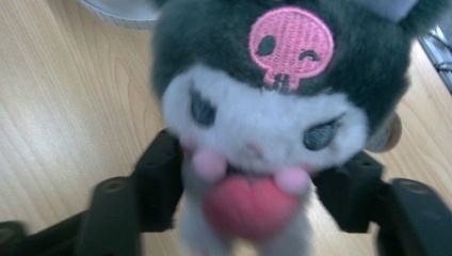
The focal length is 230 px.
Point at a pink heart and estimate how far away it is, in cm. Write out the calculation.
Pixel: (248, 208)
Edges: (248, 238), (253, 180)
Size in the image = √((253 − 248)² + (238 − 180)²) = 58 px
Real size ≈ 1.8 cm
Depth = focal length × real size / size in the image = 230 × 1.8 / 58 = 7.1 cm
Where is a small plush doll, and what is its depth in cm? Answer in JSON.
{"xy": [308, 104], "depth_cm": 7.0}
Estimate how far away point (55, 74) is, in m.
0.205
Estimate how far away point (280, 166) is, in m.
0.075
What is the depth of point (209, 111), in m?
0.074
